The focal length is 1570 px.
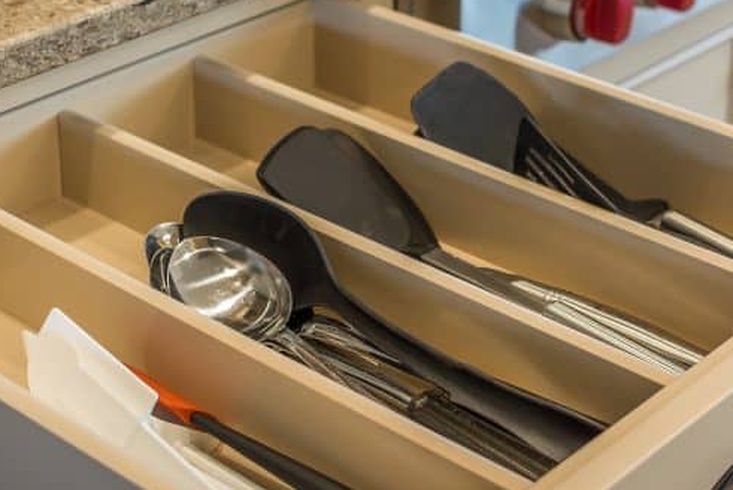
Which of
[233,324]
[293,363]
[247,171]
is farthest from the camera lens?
[247,171]

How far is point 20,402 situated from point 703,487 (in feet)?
0.96

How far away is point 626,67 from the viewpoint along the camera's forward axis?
4.30 ft

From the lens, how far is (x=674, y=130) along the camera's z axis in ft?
3.04

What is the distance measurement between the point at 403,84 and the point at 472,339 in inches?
12.3

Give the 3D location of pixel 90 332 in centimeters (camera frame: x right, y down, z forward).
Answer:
(-14, 5, 82)

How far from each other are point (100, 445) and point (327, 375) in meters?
0.19

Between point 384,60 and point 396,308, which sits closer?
point 396,308

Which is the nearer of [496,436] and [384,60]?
[496,436]

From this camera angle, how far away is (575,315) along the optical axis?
2.75 feet

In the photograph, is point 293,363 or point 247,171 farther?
point 247,171

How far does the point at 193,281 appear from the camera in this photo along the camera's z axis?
2.84 ft

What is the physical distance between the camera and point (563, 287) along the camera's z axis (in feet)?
2.93

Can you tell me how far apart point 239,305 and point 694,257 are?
0.81 feet

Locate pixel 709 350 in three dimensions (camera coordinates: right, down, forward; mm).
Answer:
(184, 56, 835)

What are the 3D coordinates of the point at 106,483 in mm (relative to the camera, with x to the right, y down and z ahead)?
(-103, 94, 628)

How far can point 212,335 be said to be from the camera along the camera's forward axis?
742 millimetres

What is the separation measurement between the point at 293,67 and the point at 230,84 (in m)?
0.10

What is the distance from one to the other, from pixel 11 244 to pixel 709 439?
0.39 meters

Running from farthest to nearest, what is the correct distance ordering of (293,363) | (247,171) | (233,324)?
1. (247,171)
2. (233,324)
3. (293,363)

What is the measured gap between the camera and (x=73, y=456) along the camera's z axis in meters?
0.64

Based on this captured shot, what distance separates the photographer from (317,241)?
2.76ft

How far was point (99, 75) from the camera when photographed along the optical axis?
980 mm
